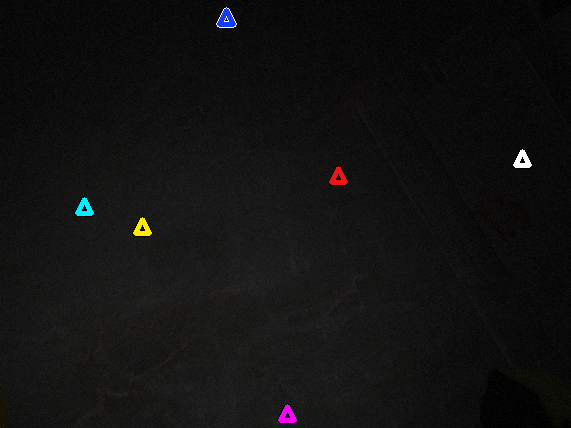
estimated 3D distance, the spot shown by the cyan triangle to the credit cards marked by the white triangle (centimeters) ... 16.0
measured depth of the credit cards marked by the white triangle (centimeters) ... 17.7
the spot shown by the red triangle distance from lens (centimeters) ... 20.0
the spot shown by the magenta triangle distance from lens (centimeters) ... 18.7
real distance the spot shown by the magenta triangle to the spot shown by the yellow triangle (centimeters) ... 9.2
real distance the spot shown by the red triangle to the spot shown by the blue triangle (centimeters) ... 8.0
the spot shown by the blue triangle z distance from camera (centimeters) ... 19.8
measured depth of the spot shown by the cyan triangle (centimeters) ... 18.0
